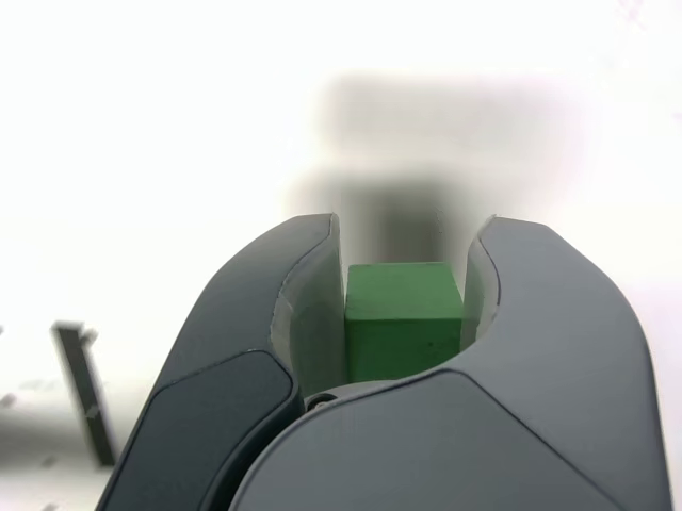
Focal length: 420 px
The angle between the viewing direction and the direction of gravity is 27°.
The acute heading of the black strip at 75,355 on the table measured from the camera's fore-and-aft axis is 1°.
